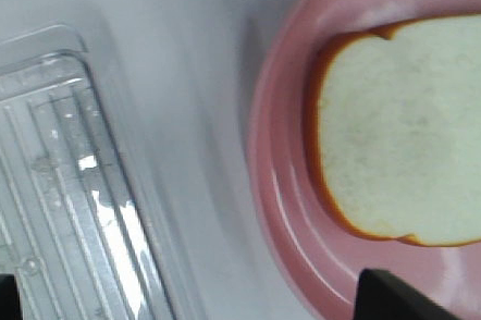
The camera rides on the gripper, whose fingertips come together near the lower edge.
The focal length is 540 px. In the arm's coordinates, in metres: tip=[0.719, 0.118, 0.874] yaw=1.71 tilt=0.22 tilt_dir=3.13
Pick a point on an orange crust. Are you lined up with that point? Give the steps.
Orange crust: pixel (385, 32)
Spot straight below the gripper: (170, 191)
Gap right in the image ≈ 0.093 m
Gap up in the image ≈ 0.076 m
Image right, in the arm's axes = (cos(yaw), sin(yaw)) = (cos(1.71), sin(1.71)) = (-0.139, 0.990)
Image up, in the arm's axes = (-sin(yaw), cos(yaw)) = (-0.990, -0.139)
Move = gap right × image right + gap up × image up = 0.093 × (-0.139, 0.990) + 0.076 × (-0.990, -0.139) = (-0.088, 0.082) m
Target = tip + move = (0.719, 0.118) + (-0.088, 0.082) = (0.631, 0.200) m
Length of the move = √((-0.088)² + 0.082²) = 0.120 m
Lined up (within 0.02 m)? 0.120 ≥ 0.02, so no
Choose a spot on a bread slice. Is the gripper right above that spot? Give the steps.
Bread slice: pixel (421, 106)
Spot straight below the gripper: (170, 191)
Gap right in the image ≈ 0.108 m
Gap up in the image ≈ 0.044 m
Image right, in the arm's axes = (cos(yaw), sin(yaw)) = (cos(1.71), sin(1.71)) = (-0.139, 0.990)
Image up, in the arm's axes = (-sin(yaw), cos(yaw)) = (-0.990, -0.139)
Move = gap right × image right + gap up × image up = 0.108 × (-0.139, 0.990) + 0.044 × (-0.990, -0.139) = (-0.059, 0.101) m
Target = tip + move = (0.719, 0.118) + (-0.059, 0.101) = (0.660, 0.219) m
Length of the move = √((-0.059)² + 0.101²) = 0.117 m
Lined up (within 0.02 m)? 0.117 ≥ 0.02, so no
